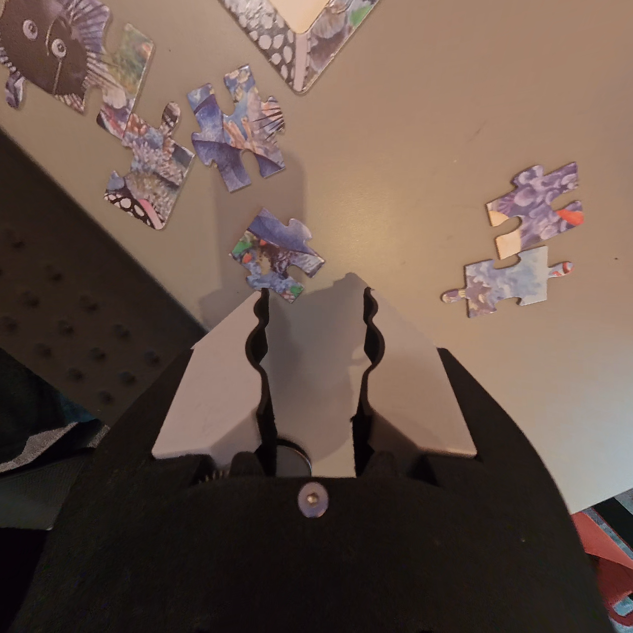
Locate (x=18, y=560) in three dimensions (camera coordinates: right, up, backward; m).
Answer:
(-0.289, -0.237, -0.257)

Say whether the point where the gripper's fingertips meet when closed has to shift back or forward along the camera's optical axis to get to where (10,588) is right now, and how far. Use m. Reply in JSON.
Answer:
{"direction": "forward", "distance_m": 0.090}

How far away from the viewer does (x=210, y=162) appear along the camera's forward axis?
141 mm

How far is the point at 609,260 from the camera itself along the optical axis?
0.158m

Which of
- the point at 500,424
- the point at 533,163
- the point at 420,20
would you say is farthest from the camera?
the point at 533,163

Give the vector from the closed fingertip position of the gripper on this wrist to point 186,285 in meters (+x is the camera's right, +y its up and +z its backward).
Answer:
(-0.081, 0.005, -0.011)

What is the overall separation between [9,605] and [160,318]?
0.327m

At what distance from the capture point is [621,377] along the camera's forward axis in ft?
0.603

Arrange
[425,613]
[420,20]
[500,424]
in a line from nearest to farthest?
1. [425,613]
2. [500,424]
3. [420,20]

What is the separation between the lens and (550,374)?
0.602 ft

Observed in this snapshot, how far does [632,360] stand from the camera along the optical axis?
179mm

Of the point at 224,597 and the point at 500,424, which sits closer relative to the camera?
the point at 224,597

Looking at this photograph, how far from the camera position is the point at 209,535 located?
0.147 feet

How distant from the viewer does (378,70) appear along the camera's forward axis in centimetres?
12.7

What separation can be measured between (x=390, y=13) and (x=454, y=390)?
6.47 inches

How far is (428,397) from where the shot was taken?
0.074m

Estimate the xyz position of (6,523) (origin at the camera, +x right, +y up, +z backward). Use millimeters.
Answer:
(-381, -254, -326)

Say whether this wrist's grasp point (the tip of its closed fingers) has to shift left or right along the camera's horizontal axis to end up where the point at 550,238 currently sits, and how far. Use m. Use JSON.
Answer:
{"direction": "right", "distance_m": 0.134}

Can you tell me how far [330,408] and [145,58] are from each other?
0.725ft

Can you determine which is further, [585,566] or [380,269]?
[380,269]

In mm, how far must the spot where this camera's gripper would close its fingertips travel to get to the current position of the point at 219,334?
70

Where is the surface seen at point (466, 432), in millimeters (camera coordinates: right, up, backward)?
(37, -29, -65)

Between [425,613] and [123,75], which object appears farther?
[123,75]

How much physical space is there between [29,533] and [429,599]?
447mm

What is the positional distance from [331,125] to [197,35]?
0.073 m

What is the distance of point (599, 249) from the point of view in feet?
0.510

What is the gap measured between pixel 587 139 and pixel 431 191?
80 millimetres
